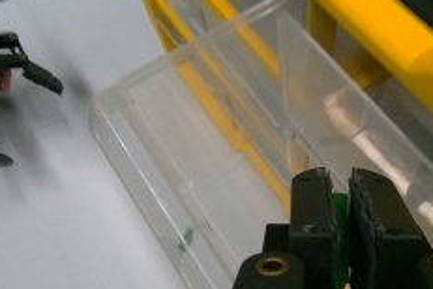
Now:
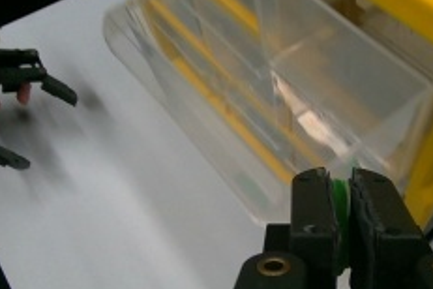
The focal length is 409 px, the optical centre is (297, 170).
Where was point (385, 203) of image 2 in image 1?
on the gripper
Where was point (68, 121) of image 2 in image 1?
[53, 110]
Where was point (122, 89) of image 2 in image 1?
[116, 77]
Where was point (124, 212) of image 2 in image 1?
[112, 221]
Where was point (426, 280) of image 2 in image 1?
on the gripper
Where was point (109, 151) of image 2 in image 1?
[99, 148]
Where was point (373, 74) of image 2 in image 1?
[426, 193]
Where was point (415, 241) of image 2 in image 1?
on the gripper
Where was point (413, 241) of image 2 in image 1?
on the gripper
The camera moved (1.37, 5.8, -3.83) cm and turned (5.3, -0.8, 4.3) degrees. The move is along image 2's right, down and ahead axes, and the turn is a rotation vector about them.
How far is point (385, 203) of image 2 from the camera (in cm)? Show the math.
Same point in image 1: it moves with the camera, so can't triangulate
Depth ~ 8.6 cm
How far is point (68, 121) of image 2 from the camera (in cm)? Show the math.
Same point in image 1: (53, 110)
Lens distortion: small
Without the rotation = (53, 110) rotated by (-5.3, 0.8, -4.3) degrees = (60, 166)
Disparity in y = 166 - 121 = 45 px
Pixels from centre = 166 - 170 = -4 px
Depth = (focal length * move down - pixels from centre * move ahead) / disparity = (409 * 5.8 - (-4) * (-3.83)) / 45 = (2372.2 - 15.32) / 45 = 2356.88 / 45 = 52.4 cm
